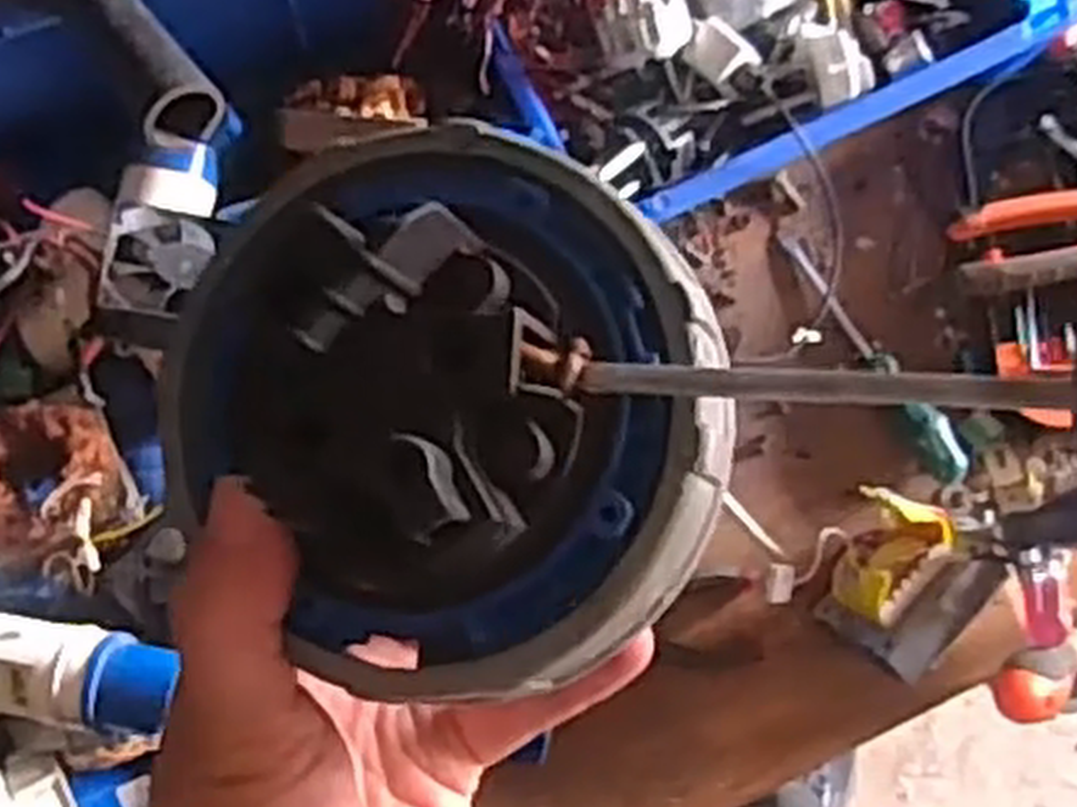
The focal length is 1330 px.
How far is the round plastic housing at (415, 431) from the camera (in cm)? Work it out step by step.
Edge pixels: (157, 413), (737, 413)
True size: about 10.5 cm
Size in pixels = 737 - 157 = 580 px
Distance = focal length * true size / size in pixels = 1330 * 10.5 / 580 = 24.1 cm
